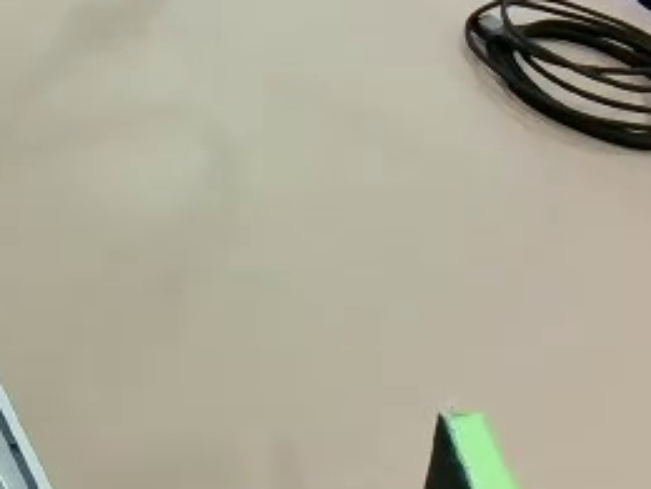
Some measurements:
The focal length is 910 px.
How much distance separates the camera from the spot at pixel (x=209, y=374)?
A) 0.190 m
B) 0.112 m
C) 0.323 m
C
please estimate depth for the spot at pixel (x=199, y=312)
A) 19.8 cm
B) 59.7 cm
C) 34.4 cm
C
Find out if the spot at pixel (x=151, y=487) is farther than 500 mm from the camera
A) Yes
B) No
B
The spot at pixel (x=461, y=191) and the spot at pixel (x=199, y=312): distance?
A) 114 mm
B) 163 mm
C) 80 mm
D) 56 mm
B
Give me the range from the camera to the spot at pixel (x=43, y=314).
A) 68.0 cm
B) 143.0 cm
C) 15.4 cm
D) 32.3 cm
D
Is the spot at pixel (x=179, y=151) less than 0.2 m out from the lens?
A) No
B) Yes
A
